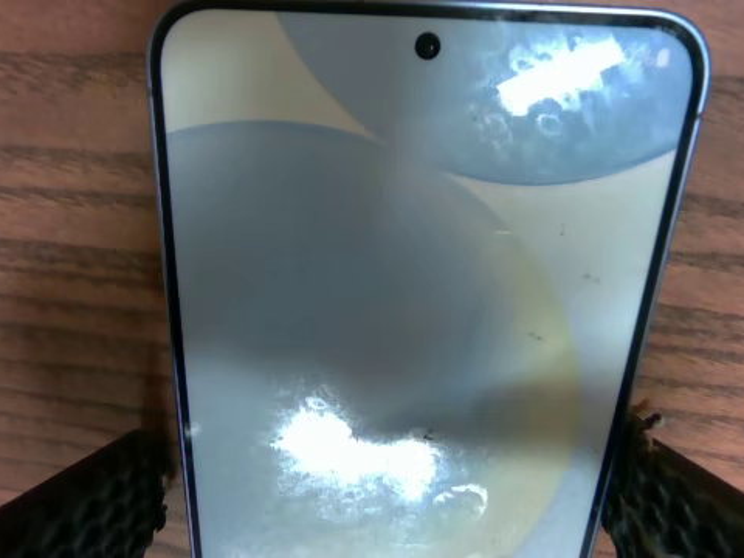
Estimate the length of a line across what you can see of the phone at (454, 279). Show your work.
True size: about 7.6 cm
Edges: (166, 279), (657, 279)
Size in pixels = 657 - 166 = 491 px
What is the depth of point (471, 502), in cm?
9.0
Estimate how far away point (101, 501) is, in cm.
7.3
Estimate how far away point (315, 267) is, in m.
0.077
